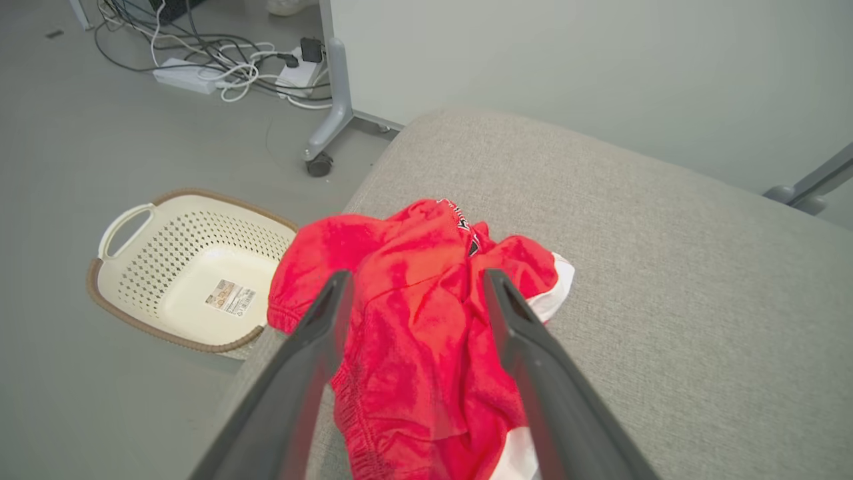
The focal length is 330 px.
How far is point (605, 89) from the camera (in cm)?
56.2
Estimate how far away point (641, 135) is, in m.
0.596
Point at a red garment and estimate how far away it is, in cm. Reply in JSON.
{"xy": [428, 401], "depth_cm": 16.7}
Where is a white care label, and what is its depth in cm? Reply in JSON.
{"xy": [232, 297], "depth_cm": 59.1}
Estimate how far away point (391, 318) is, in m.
0.179
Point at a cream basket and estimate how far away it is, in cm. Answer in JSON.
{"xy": [182, 281], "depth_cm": 59.7}
